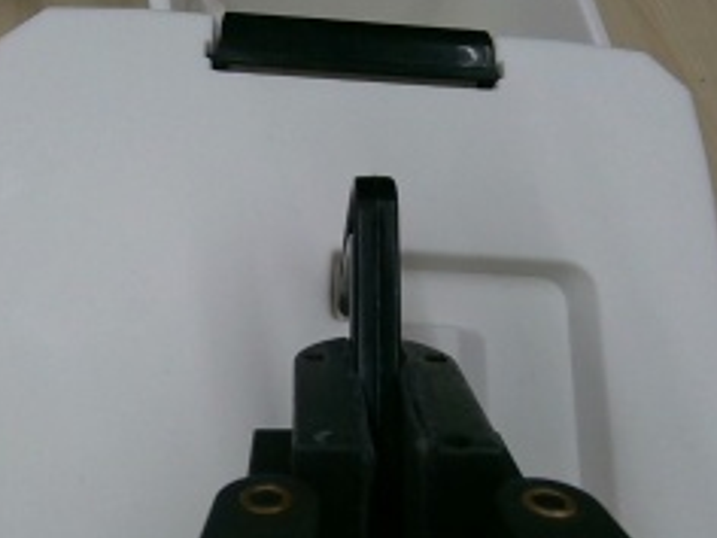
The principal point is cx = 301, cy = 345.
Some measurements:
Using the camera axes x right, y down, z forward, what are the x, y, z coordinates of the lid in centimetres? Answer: (-3.7, -1.2, 13.3)
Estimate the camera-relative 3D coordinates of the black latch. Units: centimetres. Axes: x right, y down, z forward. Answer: (1.3, -7.2, 15.9)
